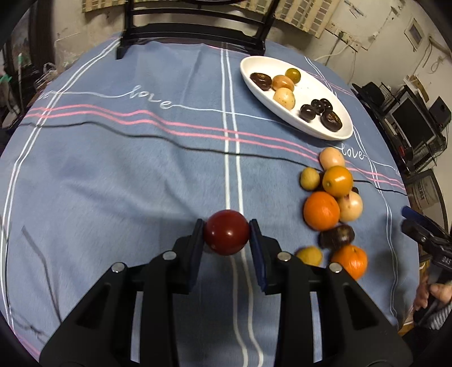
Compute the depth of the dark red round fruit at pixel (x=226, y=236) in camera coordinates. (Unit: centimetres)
10.4
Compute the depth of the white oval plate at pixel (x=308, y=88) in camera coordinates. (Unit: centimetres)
35.1
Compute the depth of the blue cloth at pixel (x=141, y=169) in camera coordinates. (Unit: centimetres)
15.8
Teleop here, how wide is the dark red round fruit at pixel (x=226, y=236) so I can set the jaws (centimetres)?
3.1
